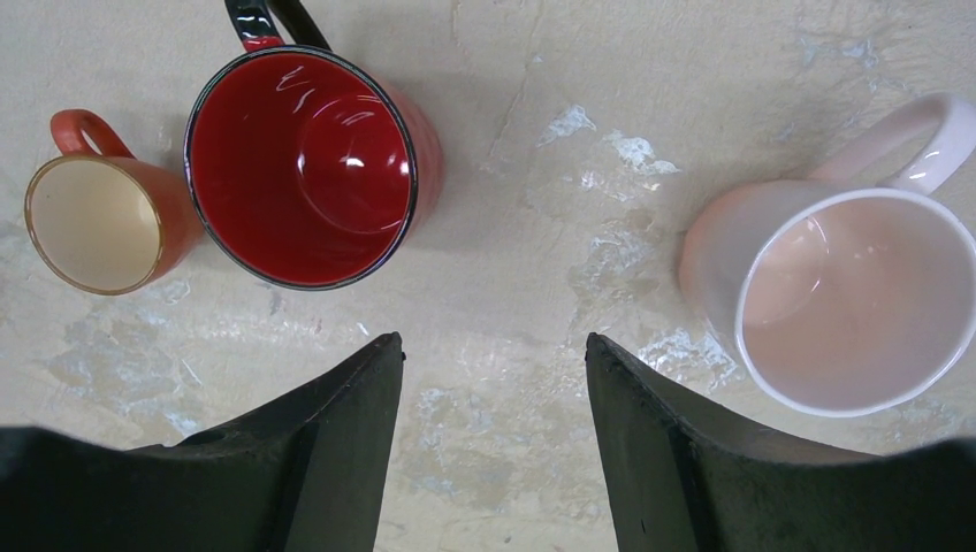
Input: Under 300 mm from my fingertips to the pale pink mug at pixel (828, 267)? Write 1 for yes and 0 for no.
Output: 1
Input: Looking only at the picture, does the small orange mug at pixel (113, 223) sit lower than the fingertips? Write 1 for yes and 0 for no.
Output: 0
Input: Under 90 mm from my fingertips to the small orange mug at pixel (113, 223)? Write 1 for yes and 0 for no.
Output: 0
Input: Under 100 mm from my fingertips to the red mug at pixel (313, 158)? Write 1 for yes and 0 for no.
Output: 0
